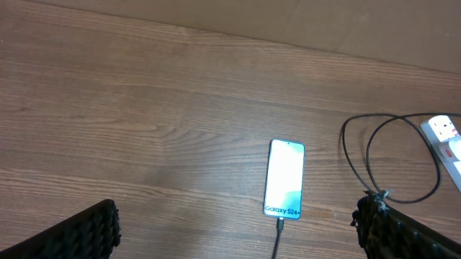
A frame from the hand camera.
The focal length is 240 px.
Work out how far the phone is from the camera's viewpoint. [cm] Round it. About 49 cm.
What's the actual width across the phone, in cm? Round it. About 8 cm.
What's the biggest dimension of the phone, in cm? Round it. About 16 cm.
